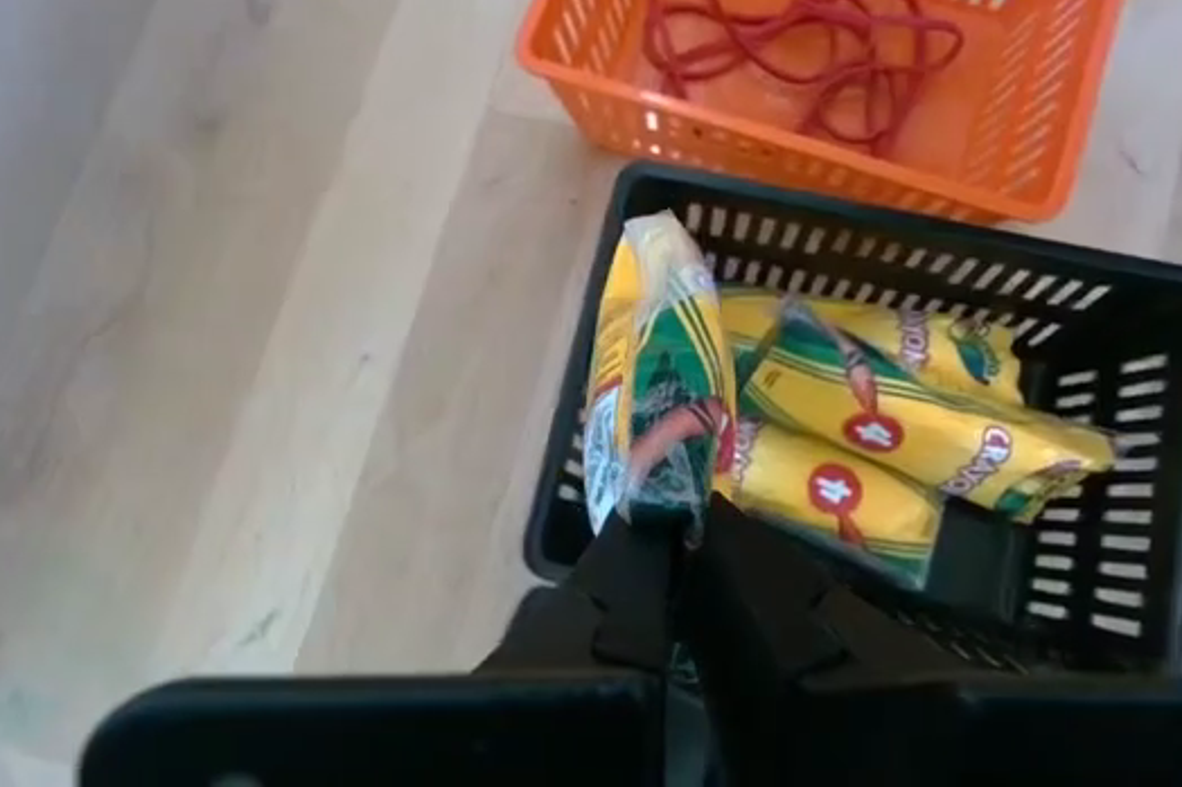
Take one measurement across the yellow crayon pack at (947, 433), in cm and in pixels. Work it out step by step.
True size ~ 8.9 cm
Edges: (760, 353), (1069, 486)
Size in the image = sqrt((1069 - 760)**2 + (486 - 353)**2) = 336 px
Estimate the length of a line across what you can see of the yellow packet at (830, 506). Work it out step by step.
True size ~ 2.6 cm
Edges: (815, 540), (854, 456)
Size in the image = sqrt((854 - 815)**2 + (540 - 456)**2) = 93 px
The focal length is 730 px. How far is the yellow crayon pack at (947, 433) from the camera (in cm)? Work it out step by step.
Distance from the camera = focal length * true size / size in the image = 730 * 8.9 / 336 = 19.3 cm
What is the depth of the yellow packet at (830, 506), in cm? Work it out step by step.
Distance from the camera = focal length * true size / size in the image = 730 * 2.6 / 93 = 20.4 cm
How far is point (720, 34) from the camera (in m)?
0.261
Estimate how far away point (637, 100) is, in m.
0.197
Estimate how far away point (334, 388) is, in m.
0.246
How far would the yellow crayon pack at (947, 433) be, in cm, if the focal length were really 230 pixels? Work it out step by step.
Distance from the camera = focal length * true size / size in the image = 230 * 8.9 / 336 = 6.1 cm
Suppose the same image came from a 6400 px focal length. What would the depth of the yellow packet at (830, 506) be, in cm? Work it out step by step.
Distance from the camera = focal length * true size / size in the image = 6400 * 2.6 / 93 = 178.9 cm
